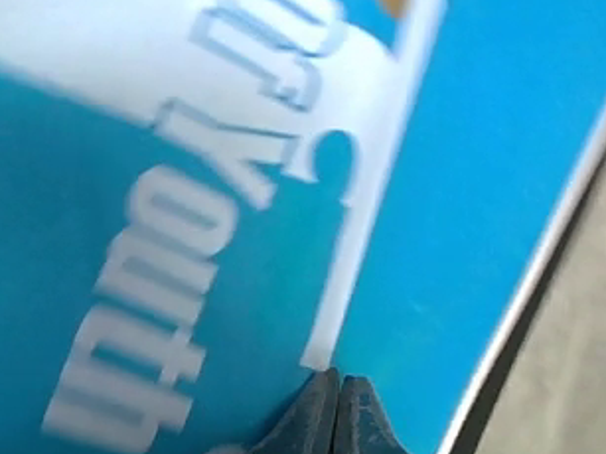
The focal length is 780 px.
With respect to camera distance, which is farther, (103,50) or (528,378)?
(528,378)

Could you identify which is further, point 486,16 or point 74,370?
point 486,16

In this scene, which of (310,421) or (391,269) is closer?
(310,421)

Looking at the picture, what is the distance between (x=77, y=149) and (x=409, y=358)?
0.269 feet

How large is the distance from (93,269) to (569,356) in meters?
0.165

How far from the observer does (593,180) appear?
249 millimetres

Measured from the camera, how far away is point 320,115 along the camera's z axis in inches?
6.04

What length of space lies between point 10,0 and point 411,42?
0.079 metres

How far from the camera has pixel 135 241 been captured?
5.37 inches

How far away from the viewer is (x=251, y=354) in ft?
0.480

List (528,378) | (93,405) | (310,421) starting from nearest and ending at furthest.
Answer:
(310,421)
(93,405)
(528,378)

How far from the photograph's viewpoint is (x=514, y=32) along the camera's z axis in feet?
0.610

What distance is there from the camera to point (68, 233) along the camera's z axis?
13.2 cm

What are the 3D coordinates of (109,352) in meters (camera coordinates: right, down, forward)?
(-0.033, 0.022, 0.135)

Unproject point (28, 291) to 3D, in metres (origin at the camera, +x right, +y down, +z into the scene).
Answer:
(-0.044, 0.011, 0.129)

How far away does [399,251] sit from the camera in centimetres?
16.6

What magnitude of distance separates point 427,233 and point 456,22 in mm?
48

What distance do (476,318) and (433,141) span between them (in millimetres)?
45

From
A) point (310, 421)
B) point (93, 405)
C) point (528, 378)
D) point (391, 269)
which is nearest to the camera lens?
point (310, 421)

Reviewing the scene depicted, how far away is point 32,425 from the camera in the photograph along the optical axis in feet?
0.424

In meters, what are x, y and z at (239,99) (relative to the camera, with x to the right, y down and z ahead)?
(-0.011, -0.023, 0.144)

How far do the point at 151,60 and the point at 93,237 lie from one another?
0.031 metres

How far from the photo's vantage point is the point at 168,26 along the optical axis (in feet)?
0.446
